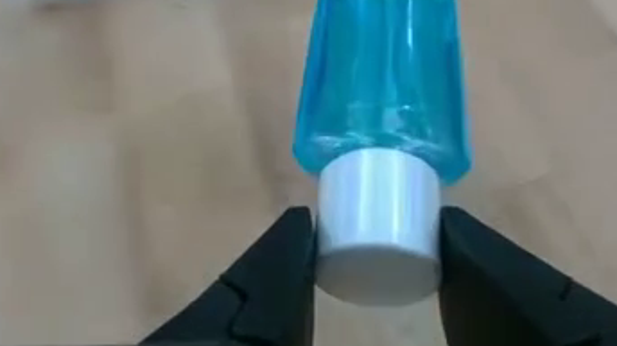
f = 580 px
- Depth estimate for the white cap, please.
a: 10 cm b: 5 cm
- a
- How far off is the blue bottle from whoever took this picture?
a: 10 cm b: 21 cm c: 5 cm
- a
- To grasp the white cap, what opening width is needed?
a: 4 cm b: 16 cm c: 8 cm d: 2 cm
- d
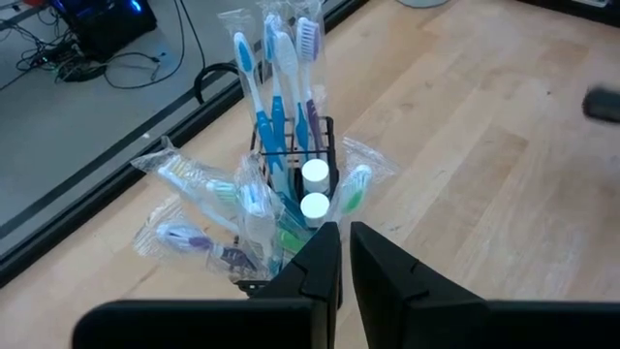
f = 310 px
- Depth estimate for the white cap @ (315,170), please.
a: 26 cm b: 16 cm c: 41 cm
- a
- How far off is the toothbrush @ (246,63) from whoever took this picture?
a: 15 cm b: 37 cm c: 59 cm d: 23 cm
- d
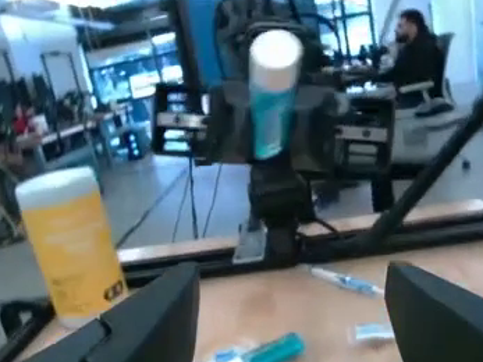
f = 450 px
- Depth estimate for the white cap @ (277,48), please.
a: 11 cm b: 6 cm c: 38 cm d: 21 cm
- d
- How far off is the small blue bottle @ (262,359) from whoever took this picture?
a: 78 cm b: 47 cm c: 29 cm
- b
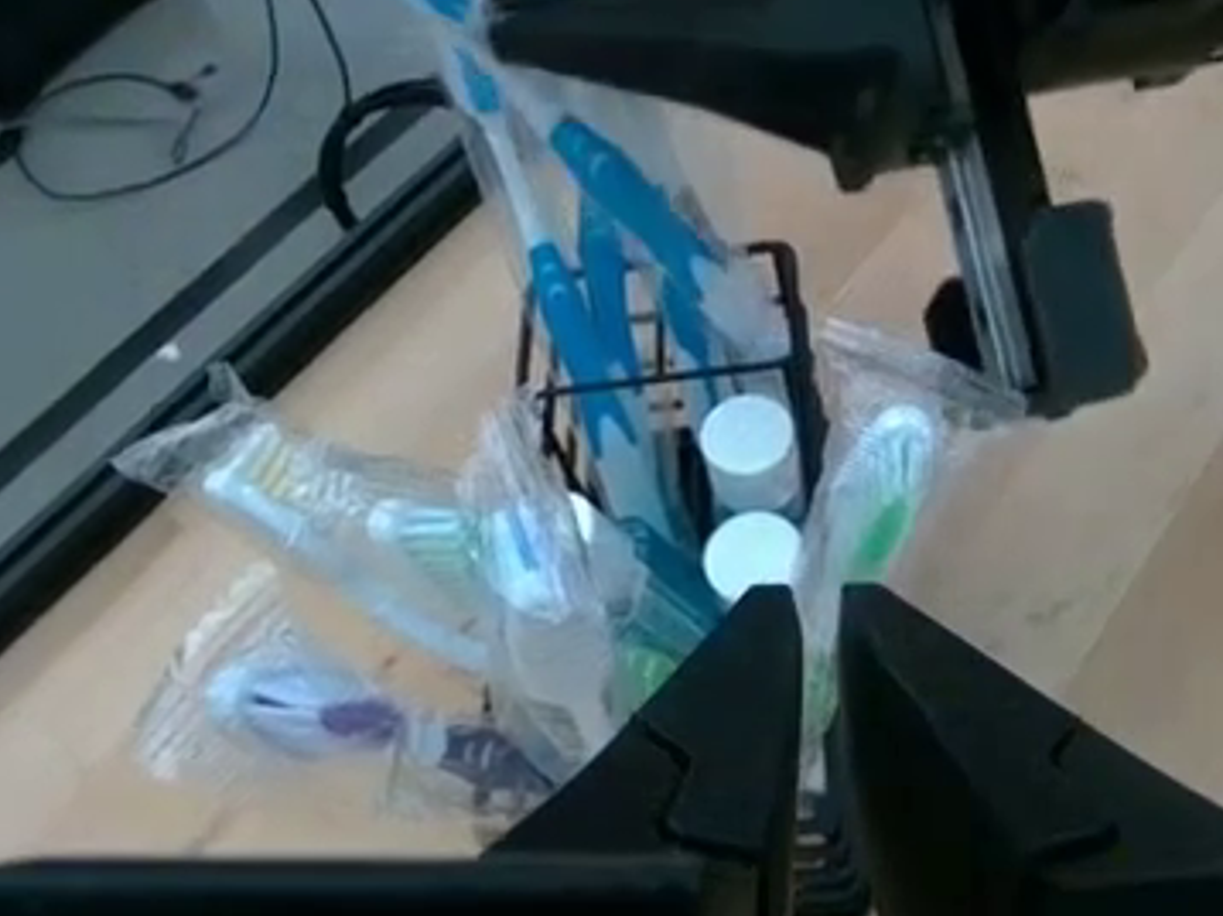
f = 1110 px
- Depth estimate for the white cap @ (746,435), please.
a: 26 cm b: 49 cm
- a
